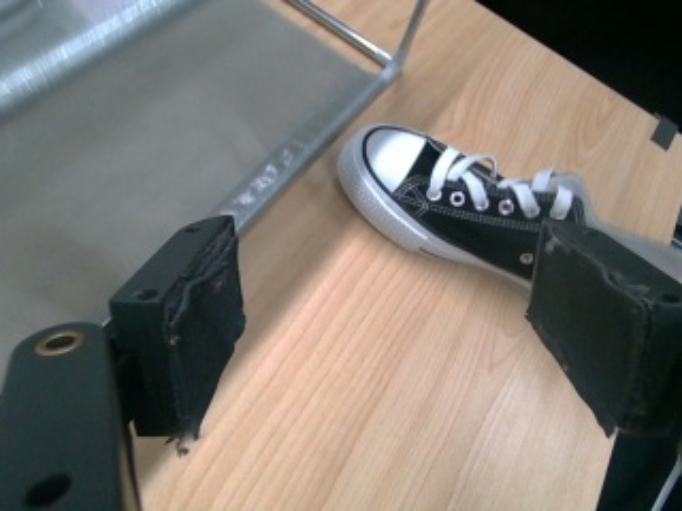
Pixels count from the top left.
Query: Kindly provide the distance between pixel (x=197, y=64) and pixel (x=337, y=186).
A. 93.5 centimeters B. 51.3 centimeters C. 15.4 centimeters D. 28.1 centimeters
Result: C.
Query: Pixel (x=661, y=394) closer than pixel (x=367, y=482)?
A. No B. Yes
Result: B.
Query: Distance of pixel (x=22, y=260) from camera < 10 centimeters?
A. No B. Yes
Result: A.
